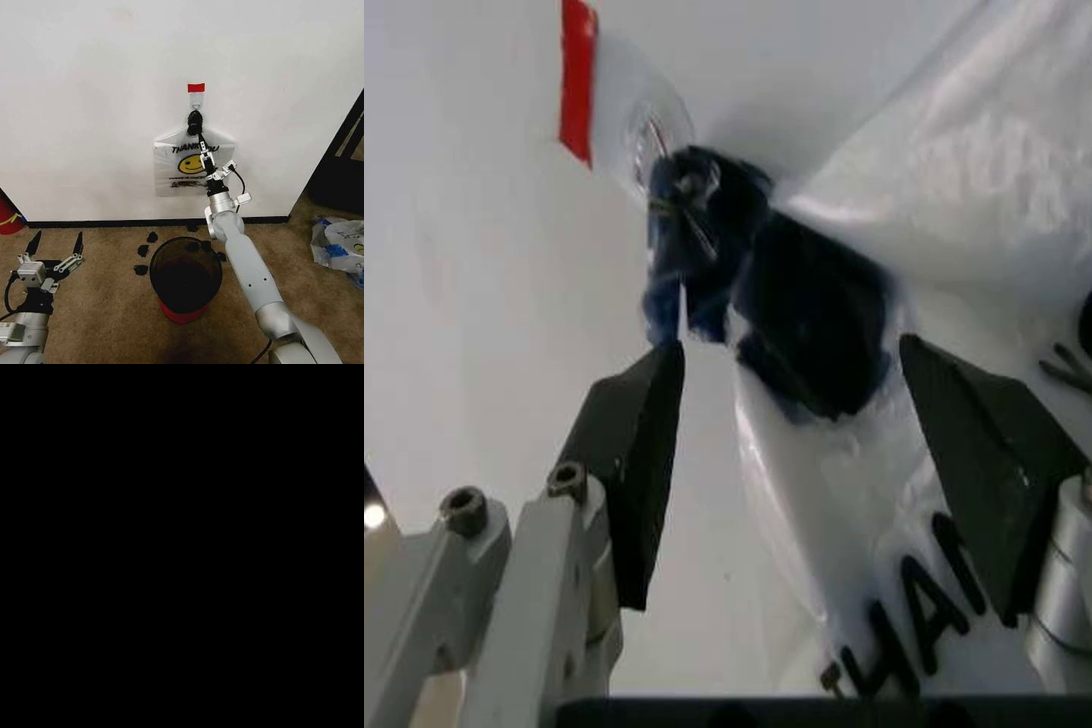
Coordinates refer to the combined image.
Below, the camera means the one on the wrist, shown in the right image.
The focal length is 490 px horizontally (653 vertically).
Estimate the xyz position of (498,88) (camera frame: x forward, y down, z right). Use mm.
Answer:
(263, -109, -121)

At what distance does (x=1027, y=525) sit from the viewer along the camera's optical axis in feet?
0.255

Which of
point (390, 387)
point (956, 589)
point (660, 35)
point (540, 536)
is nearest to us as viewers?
point (540, 536)

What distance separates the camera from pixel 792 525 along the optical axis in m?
0.178

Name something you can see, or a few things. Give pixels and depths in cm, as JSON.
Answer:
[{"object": "bunched dark-blue handles", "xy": [810, 311], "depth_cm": 15.5}]

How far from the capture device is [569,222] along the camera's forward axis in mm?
251

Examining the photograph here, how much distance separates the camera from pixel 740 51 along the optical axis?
0.157 m

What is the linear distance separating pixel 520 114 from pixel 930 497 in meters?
0.235

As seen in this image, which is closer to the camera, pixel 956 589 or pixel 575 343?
pixel 956 589

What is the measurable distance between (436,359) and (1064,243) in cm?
49.4

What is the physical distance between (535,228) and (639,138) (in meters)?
0.106

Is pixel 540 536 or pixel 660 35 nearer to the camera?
pixel 540 536

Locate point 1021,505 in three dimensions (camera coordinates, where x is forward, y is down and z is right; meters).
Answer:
(0.079, 0.017, 0.048)

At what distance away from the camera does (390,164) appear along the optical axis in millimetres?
399

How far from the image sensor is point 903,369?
0.138 m

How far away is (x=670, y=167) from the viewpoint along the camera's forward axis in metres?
0.163

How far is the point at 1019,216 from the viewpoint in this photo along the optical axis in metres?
0.105

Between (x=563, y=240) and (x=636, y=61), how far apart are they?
0.095m
